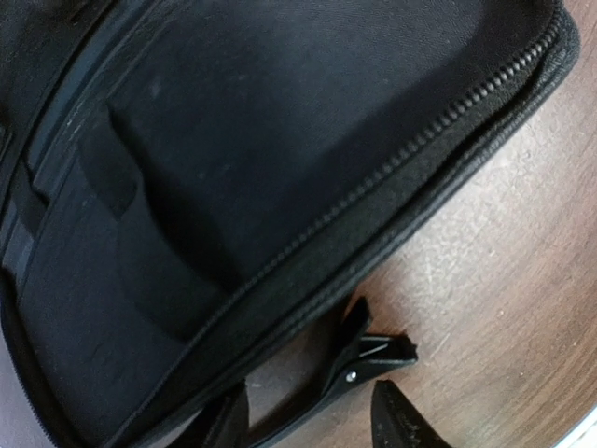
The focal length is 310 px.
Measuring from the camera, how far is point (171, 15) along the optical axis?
7.1 cm

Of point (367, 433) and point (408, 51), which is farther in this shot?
point (367, 433)

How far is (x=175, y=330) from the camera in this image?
0.266 feet

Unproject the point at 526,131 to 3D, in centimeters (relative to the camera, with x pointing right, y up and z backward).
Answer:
(7.0, 3.2, -7.9)

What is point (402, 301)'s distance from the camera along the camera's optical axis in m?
0.096

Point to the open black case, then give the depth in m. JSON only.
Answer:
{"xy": [233, 168], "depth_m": 0.074}

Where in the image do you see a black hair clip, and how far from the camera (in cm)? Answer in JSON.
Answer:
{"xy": [368, 359], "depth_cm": 8.8}

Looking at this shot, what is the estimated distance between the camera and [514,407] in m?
0.103

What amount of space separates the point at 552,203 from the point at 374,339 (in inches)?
3.02

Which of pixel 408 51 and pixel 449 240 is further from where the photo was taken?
pixel 449 240

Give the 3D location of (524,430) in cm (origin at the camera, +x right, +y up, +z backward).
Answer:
(10.5, -9.5, -10.6)

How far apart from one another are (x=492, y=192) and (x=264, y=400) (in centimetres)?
11.0

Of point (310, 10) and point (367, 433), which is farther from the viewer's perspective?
point (367, 433)

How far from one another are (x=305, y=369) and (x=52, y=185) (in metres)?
0.116

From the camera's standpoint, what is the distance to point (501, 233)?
0.088 meters

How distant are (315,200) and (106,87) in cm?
7.5

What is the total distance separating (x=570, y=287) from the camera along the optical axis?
8.9 centimetres

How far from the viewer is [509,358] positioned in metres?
0.097

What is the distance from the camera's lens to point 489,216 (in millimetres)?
87
